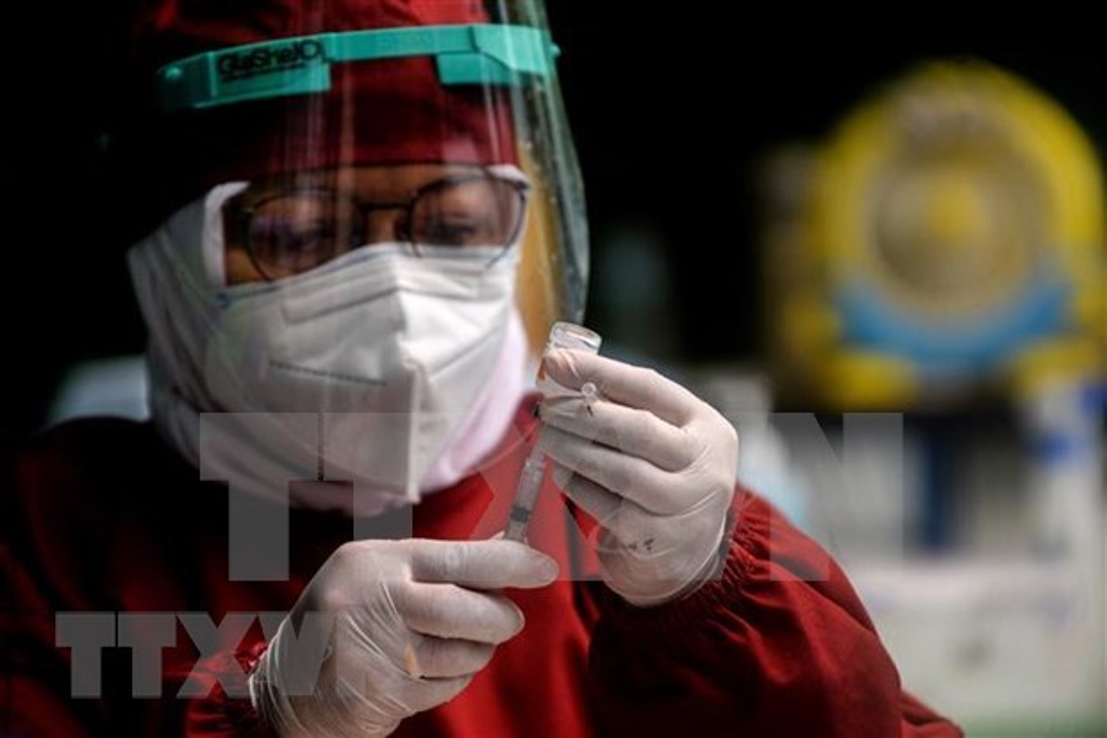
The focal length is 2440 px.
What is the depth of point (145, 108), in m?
1.168
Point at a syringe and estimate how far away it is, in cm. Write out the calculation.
Location: (536, 456)
Edge pixels: (513, 540), (577, 326)
Size in the image = √((577 - 513)² + (540 - 326)²) = 223 px
True size ≈ 9.4 cm
Distance = focal length · true size / size in the image = 2440 · 9.4 / 223 = 102.9 cm
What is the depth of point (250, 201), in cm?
112.1
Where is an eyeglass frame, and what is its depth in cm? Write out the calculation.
Location: (388, 204)
Edge pixels: (241, 229), (527, 197)
Size in the image = √((527 - 241)² + (229 - 197)²) = 288 px
True size ≈ 13.3 cm
Distance = focal length · true size / size in the image = 2440 · 13.3 / 288 = 112.7 cm
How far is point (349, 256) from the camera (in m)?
1.100
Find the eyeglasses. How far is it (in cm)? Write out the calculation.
Location: (345, 222)
Edge pixels: (245, 236), (524, 204)
Size in the image = √((524 - 245)² + (236 - 204)²) = 281 px
True size ≈ 12.8 cm
Distance = focal length · true size / size in the image = 2440 · 12.8 / 281 = 111.1 cm
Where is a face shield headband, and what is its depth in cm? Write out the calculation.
Location: (354, 45)
Edge pixels: (158, 77), (554, 45)
Size in the image = √((554 - 158)² + (77 - 45)²) = 397 px
True size ≈ 18.1 cm
Distance = focal length · true size / size in the image = 2440 · 18.1 / 397 = 111.2 cm
